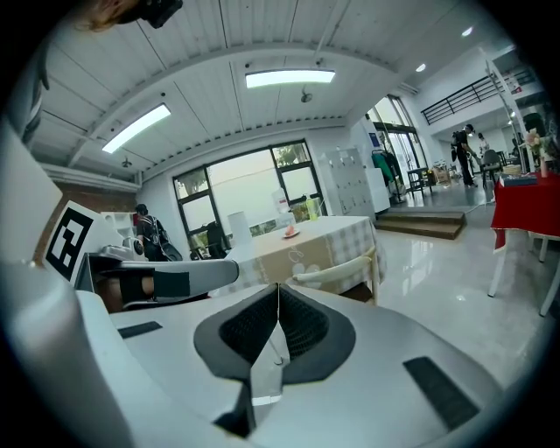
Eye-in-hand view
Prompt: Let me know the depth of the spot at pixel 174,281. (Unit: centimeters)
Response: 7.5 centimeters

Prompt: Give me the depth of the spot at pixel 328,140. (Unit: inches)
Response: 116.2 inches

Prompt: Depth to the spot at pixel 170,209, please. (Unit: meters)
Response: 2.535 meters

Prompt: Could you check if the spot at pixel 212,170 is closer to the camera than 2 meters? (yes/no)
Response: No

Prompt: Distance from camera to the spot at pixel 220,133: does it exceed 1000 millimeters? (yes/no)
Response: Yes

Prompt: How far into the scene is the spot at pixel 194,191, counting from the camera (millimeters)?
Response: 2873 millimeters

